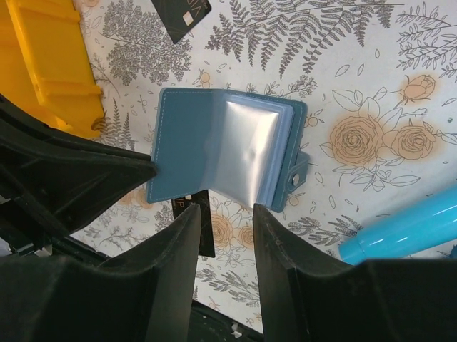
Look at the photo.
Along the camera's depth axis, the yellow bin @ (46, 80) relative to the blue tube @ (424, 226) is farther.
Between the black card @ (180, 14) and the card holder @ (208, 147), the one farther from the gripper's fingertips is the black card.
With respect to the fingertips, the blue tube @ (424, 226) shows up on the right side of the frame.
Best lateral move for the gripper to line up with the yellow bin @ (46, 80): left.
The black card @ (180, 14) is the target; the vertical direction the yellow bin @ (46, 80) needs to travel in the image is up.
